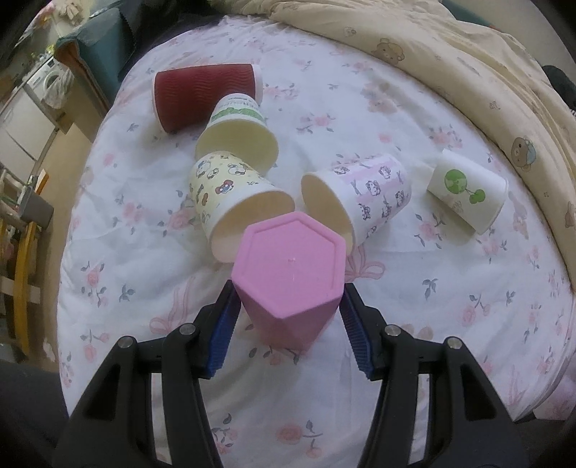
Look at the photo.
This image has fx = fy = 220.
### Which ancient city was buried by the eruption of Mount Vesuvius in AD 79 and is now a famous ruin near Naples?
Pompeii

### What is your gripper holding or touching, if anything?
A pink faceted cup

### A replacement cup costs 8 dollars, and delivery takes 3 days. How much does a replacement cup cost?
A replacement cup costs 8 dollars.

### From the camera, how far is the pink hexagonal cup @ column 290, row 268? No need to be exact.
9 centimeters

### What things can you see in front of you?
Several cups, a floral cloth and gripper fingers

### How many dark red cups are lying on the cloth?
There is one dark red cup.

